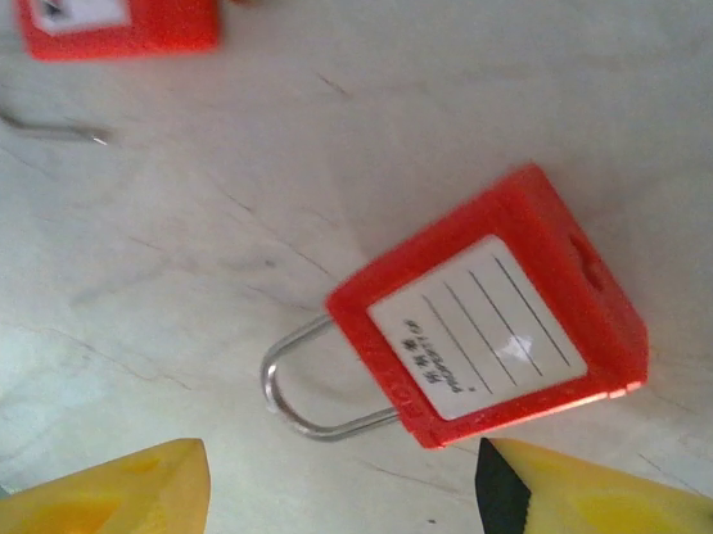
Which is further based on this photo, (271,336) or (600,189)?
(271,336)

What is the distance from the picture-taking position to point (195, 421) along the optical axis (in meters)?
0.174

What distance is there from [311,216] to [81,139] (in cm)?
8.3

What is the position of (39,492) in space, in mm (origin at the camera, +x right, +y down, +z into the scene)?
(-45, 32, 68)

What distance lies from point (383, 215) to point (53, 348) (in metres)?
0.170

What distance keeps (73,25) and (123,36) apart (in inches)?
0.61

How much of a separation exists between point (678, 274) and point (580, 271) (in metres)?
0.023

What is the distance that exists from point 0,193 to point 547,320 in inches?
7.69

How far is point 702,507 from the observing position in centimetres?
6.6

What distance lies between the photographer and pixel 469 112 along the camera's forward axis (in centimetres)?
9.5

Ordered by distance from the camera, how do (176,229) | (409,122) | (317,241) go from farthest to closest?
1. (176,229)
2. (317,241)
3. (409,122)

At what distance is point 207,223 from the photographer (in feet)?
0.451

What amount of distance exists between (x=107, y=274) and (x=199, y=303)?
42mm

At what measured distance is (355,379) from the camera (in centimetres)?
13.2

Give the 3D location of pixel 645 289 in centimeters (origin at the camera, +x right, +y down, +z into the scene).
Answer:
(5.2, 0.4, 9.2)

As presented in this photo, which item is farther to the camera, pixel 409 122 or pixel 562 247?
pixel 409 122

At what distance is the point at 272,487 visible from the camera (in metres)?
0.167

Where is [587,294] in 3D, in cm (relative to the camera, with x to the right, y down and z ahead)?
(3.6, 0.4, 7.9)

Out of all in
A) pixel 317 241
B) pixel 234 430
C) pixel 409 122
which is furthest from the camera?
pixel 234 430

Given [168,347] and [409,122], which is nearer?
[409,122]

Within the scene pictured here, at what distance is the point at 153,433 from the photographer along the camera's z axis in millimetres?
191

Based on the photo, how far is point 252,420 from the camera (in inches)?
6.26

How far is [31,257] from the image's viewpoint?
7.41 inches
